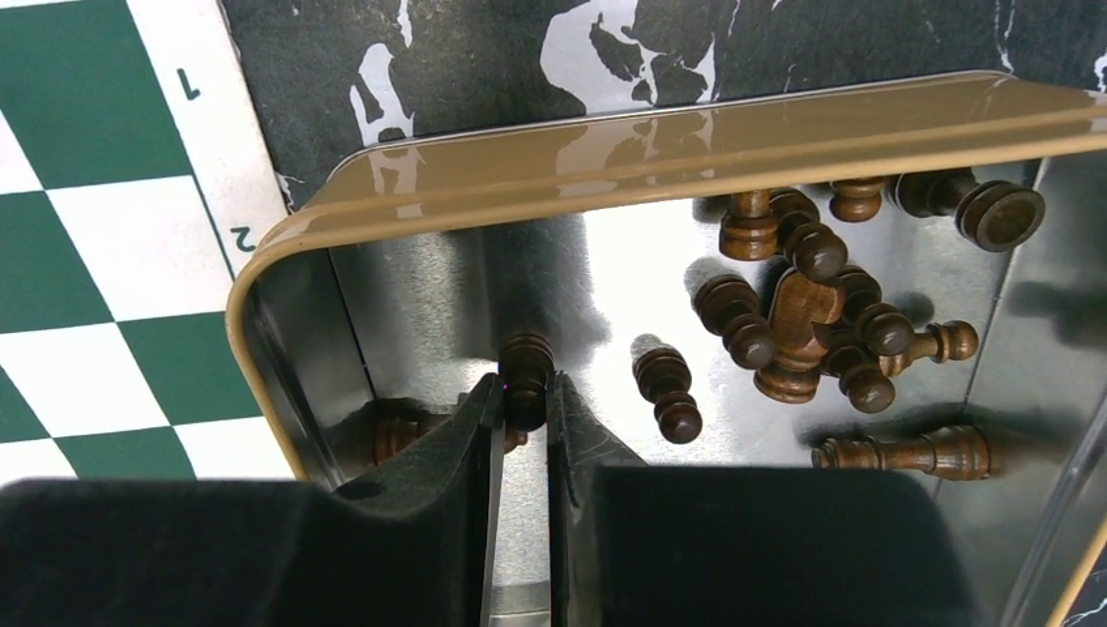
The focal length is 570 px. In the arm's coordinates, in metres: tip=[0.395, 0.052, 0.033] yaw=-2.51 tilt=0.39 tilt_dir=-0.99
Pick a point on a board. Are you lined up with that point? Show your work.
Board: at (80, 250)
Spot straight below the gripper: (525, 355)
Offset right in the image ≈ -0.112 m
Offset up in the image ≈ 0.035 m
Image right, in the arm's axes = (cos(yaw), sin(yaw)) = (cos(-2.51), sin(-2.51)) = (-0.807, -0.590)
Image up, in the arm's axes = (-sin(yaw), cos(yaw)) = (0.590, -0.807)
Move = offset right × image right + offset up × image up = -0.112 × (-0.807, -0.590) + 0.035 × (0.590, -0.807) = (0.111, 0.038) m
Target = tip + move = (0.395, 0.052) + (0.111, 0.038) = (0.506, 0.090) m
Distance to move = √(0.111² + 0.038²) = 0.117 m
Lined up (within 0.02 m)? 0.117 ≥ 0.02, so no
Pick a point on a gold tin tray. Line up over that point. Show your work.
Gold tin tray: at (654, 137)
Spot straight below the gripper: (525, 355)
Offset right in the image ≈ 0.027 m
Offset up in the image ≈ 0.064 m
Image right, in the arm's axes = (cos(yaw), sin(yaw)) = (cos(-2.51), sin(-2.51)) = (-0.807, -0.590)
Image up, in the arm's axes = (-sin(yaw), cos(yaw)) = (0.590, -0.807)
Move = offset right × image right + offset up × image up = 0.027 × (-0.807, -0.590) + 0.064 × (0.590, -0.807) = (0.016, -0.068) m
Target = tip + move = (0.395, 0.052) + (0.016, -0.068) = (0.411, -0.016) m
Distance to move = √(0.016² + (-0.068)²) = 0.070 m
Already lined up (within 0.02 m)? 0.070 ≥ 0.02, so no
